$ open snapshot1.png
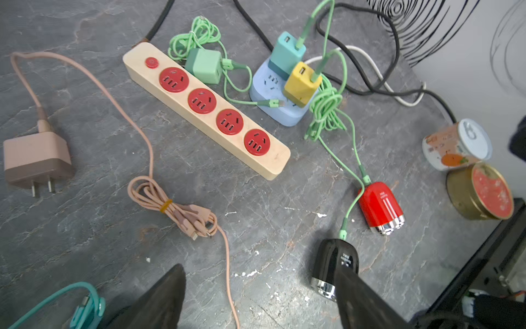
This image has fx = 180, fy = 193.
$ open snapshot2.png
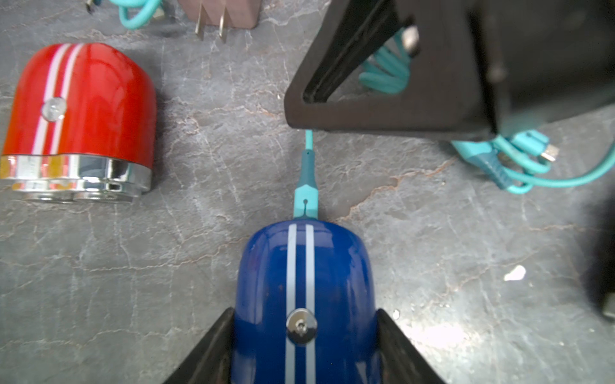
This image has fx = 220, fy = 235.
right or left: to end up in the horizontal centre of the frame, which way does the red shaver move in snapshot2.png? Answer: right
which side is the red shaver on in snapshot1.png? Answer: right
